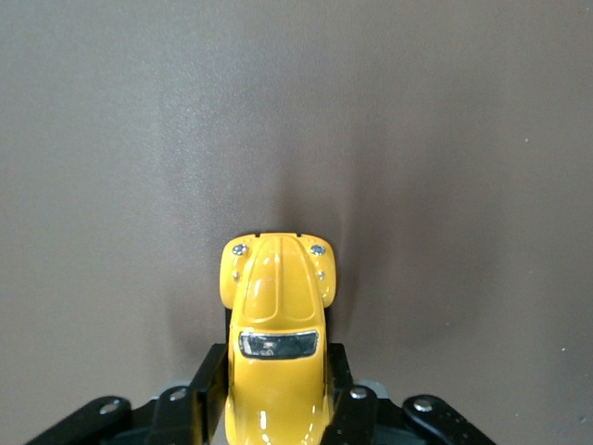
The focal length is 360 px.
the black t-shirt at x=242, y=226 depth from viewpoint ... not in view
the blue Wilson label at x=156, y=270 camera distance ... no blue Wilson label visible
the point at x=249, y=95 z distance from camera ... 15 cm
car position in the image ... x=278, y=334
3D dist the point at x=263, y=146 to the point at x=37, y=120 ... 9 cm
